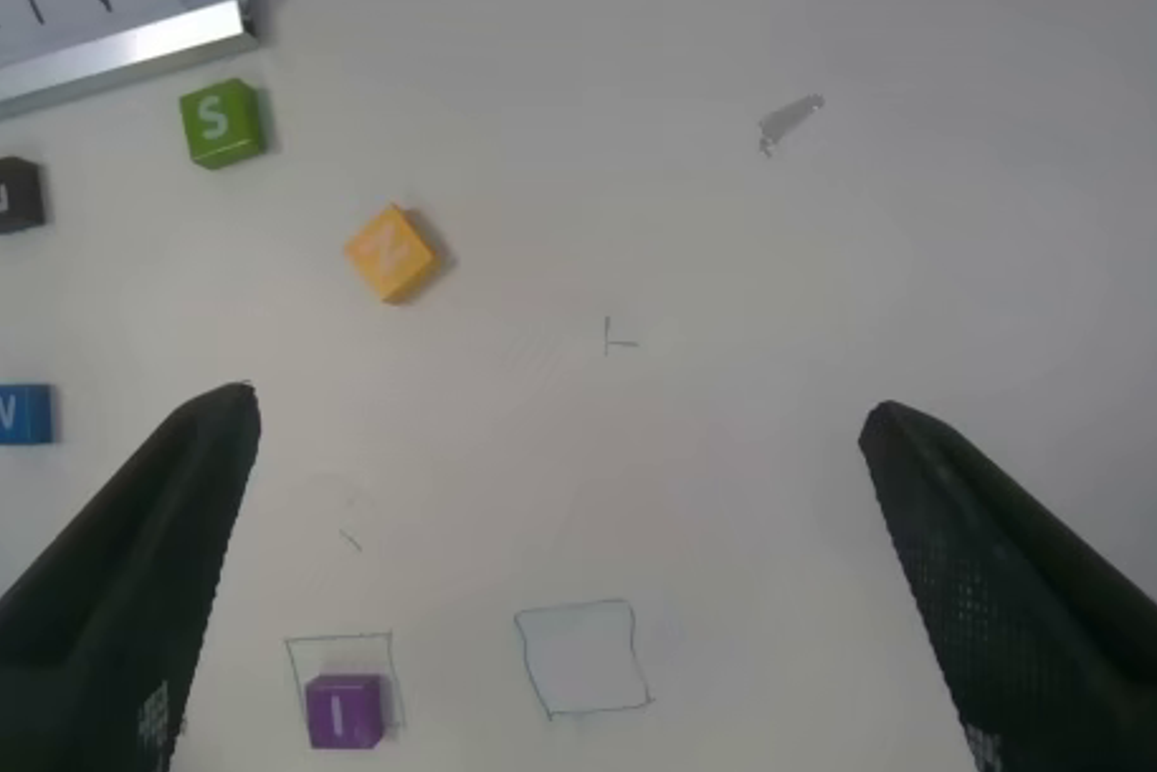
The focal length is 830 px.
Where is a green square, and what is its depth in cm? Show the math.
Position in the image: (216, 107)
Edge pixels: (213, 87), (232, 161)
Apparent size = √((232 - 213)² + (161 - 87)²) = 76 px
Physical size ≈ 3.1 cm
Distance from the camera = focal length × physical size / apparent size = 830 × 3.1 / 76 = 33.9 cm
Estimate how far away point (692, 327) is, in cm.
33.3
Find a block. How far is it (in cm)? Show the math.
Position in the image: (3, 180)
Edge pixels: (0, 158), (10, 231)
Apparent size = √((10 - 0)² + (231 - 158)²) = 74 px
Physical size ≈ 3.4 cm
Distance from the camera = focal length × physical size / apparent size = 830 × 3.4 / 74 = 38.1 cm
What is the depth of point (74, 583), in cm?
8.8
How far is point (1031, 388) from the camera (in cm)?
30.8
